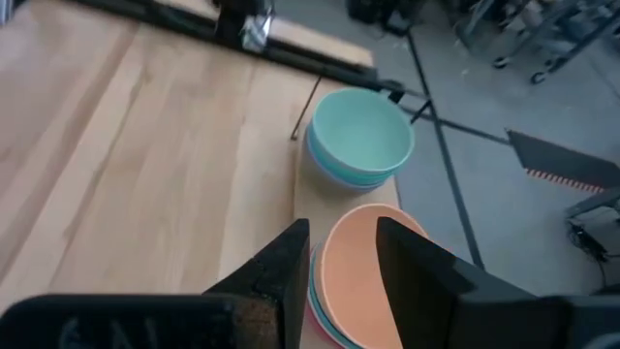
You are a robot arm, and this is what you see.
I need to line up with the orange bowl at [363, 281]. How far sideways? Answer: Right by 1.7 inches
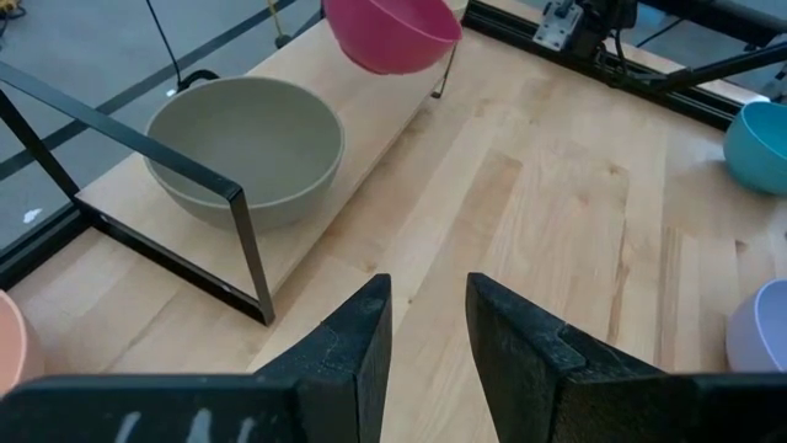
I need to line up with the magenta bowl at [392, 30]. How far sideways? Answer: Left by 0.6 inches
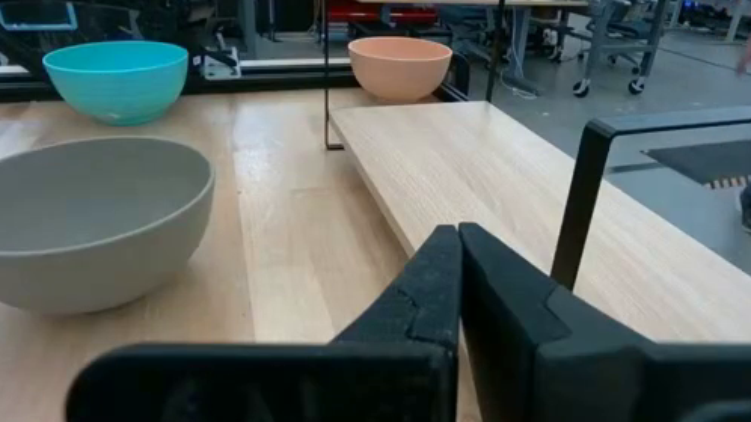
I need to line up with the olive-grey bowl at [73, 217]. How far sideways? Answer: Left by 9.7 inches
